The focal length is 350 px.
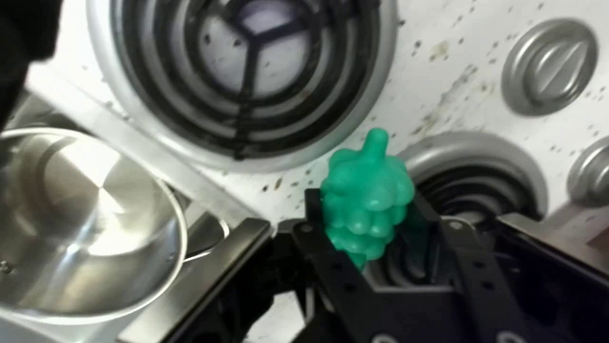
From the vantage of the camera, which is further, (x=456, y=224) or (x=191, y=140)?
(x=191, y=140)

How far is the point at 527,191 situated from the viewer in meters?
0.202

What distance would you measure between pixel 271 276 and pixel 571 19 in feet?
0.634

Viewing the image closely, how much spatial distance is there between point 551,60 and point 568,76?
0.045 ft

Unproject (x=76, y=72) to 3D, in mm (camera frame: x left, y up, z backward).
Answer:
(107, 47, -164)

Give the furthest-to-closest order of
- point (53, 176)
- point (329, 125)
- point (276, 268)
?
point (53, 176) > point (329, 125) > point (276, 268)

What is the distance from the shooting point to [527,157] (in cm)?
20.2

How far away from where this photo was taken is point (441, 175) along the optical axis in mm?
193

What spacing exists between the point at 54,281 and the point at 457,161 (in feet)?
0.887

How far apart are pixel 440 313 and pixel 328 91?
0.116 m

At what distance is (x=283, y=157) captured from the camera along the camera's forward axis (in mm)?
183

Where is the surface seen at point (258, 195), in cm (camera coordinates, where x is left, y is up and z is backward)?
(2.8, -1.3, -20.5)

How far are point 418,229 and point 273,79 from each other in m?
0.096

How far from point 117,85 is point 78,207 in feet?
0.393

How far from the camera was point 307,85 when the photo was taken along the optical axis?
0.172 metres

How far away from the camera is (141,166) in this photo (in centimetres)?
17.7

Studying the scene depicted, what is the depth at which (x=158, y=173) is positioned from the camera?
0.180m

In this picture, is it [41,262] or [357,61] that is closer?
[357,61]

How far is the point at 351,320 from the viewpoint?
7.4 cm

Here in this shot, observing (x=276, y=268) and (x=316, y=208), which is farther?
(x=316, y=208)

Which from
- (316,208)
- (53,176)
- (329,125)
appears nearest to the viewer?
(316,208)

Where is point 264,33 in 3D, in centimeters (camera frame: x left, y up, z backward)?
(1.9, 6.4, -16.1)

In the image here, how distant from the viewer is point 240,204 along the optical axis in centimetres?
20.2
